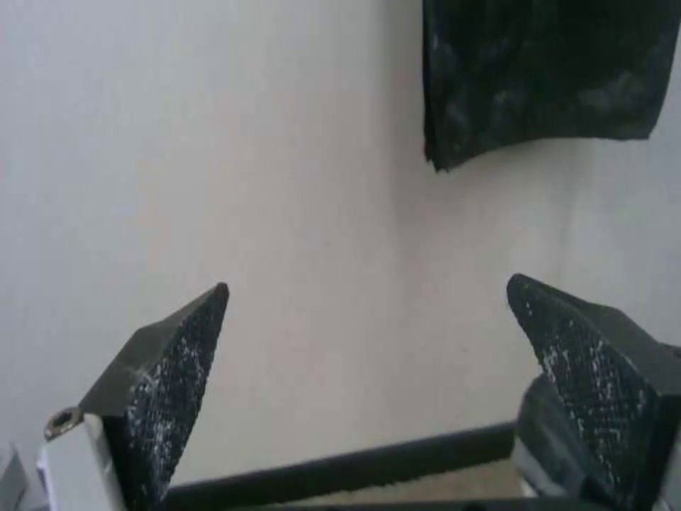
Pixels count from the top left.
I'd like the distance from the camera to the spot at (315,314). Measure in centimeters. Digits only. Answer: 52
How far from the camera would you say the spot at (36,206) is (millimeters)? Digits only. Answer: 399
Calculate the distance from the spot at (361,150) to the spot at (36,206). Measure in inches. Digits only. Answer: 15
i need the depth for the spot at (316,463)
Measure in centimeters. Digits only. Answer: 58
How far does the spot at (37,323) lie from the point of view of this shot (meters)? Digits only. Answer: 0.44
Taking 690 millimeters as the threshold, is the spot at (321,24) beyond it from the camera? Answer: no
